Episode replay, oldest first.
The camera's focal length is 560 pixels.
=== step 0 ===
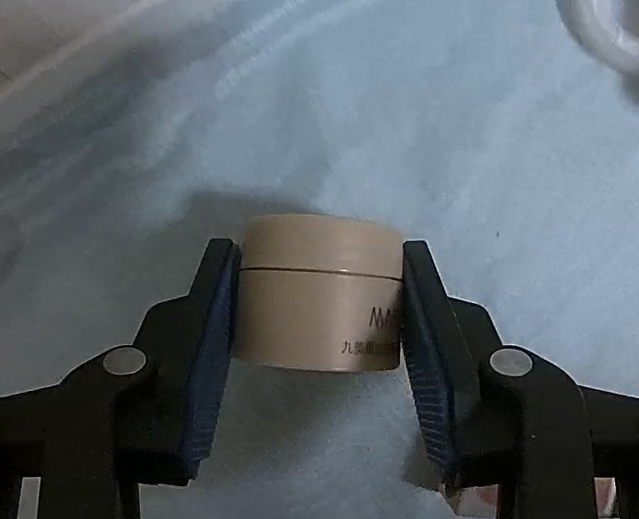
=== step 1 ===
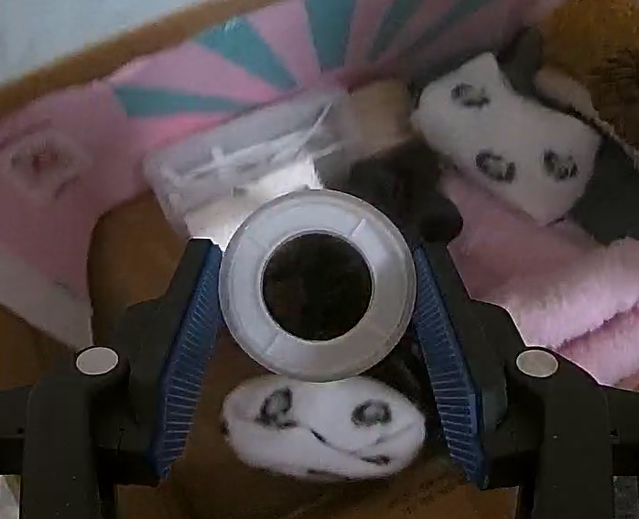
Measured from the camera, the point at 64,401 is 73 millimeters away.
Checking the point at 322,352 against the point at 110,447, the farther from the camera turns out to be the point at 322,352.
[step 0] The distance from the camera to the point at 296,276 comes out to 105 millimeters.
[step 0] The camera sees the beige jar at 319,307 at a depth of 105 millimeters.
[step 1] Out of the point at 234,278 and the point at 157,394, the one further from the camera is the point at 234,278.
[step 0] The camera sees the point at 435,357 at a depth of 89 millimeters.
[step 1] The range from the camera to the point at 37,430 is 67 millimeters.
